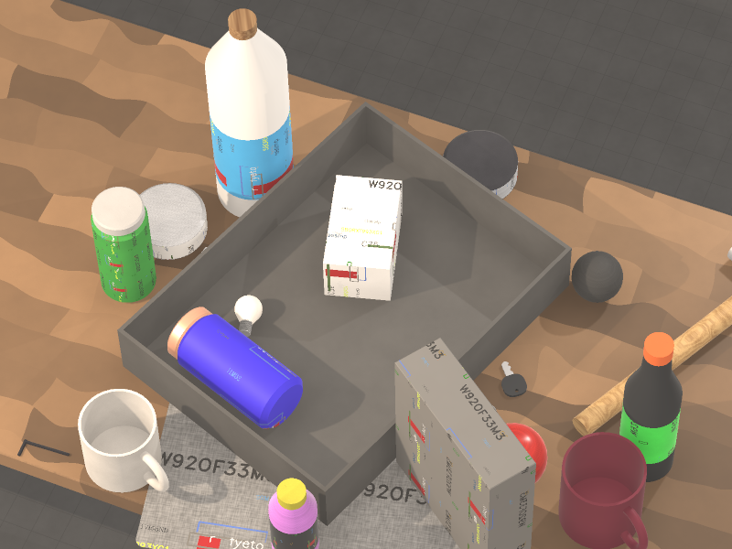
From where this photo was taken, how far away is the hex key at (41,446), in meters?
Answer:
3.26 metres
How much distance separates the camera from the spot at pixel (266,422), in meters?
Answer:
3.23 metres
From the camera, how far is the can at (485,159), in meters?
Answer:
3.42 metres
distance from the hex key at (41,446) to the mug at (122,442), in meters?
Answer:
0.09 metres
